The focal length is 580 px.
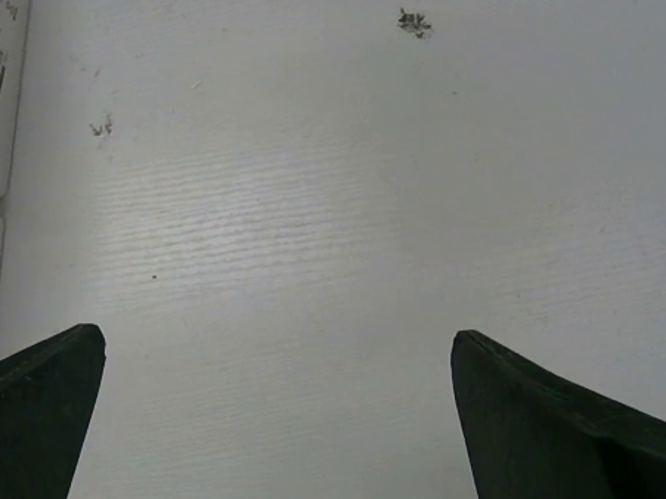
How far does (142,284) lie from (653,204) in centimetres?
29.0

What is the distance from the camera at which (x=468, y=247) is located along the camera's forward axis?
0.327m

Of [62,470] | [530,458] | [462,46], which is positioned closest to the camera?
[530,458]

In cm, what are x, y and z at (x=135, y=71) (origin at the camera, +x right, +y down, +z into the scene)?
(-12.2, -11.0, 35.3)

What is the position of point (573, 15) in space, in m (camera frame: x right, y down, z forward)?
(0.138, -0.134, 0.344)

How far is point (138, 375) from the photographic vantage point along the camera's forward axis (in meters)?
0.325

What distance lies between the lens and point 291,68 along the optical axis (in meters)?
0.348

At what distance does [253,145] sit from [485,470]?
257 millimetres

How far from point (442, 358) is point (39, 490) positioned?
0.241m

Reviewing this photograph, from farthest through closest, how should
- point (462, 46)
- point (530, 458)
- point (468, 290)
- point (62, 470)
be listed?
point (462, 46)
point (468, 290)
point (62, 470)
point (530, 458)

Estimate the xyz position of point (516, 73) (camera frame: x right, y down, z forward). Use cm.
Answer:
(10.4, -10.1, 34.0)

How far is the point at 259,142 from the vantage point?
0.342 metres

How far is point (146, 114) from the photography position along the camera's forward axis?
1.144 feet

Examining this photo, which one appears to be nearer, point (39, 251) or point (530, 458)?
point (530, 458)

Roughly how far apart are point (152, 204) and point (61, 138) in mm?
75

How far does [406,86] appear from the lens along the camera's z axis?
343mm

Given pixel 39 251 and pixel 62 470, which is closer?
pixel 62 470

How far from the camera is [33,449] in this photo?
10.6cm

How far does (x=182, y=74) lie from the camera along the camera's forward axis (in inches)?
13.83

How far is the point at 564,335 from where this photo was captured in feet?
1.040

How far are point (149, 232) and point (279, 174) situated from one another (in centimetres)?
8.4

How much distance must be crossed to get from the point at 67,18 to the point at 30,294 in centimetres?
17.7
